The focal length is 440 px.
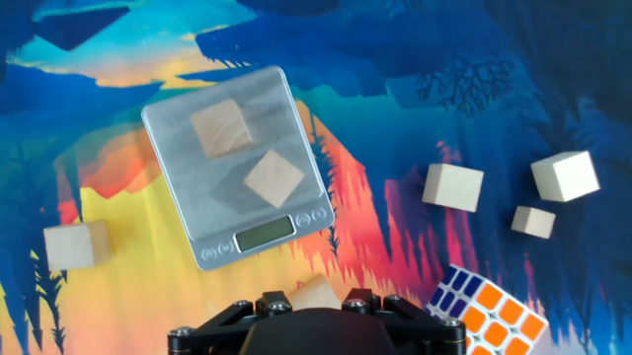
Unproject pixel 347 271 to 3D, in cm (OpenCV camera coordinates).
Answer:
(2.1, 6.8, 34.6)

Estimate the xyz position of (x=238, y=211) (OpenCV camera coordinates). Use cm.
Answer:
(-5.9, 2.0, 32.4)

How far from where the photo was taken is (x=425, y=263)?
0.352m

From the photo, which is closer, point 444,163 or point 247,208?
point 247,208

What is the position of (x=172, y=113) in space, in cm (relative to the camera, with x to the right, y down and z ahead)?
(-10.5, -5.0, 31.9)

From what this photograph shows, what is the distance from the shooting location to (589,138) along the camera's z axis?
1.191ft

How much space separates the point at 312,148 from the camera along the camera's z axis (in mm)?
342

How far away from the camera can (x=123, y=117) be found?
32.8cm

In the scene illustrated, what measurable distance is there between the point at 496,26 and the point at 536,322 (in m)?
0.225

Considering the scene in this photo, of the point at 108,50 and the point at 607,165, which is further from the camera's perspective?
the point at 607,165

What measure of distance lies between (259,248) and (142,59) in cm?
16.3

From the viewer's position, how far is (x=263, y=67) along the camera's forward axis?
33.7 centimetres

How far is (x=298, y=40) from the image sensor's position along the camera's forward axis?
1.114 ft

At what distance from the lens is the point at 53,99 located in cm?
32.3

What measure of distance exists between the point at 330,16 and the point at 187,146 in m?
0.146

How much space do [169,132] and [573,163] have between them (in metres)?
0.295

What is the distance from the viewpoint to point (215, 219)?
0.323 meters

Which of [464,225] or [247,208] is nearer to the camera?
[247,208]

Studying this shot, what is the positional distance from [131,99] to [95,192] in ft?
0.241

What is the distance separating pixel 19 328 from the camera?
0.323m

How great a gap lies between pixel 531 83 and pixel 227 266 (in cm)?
27.9
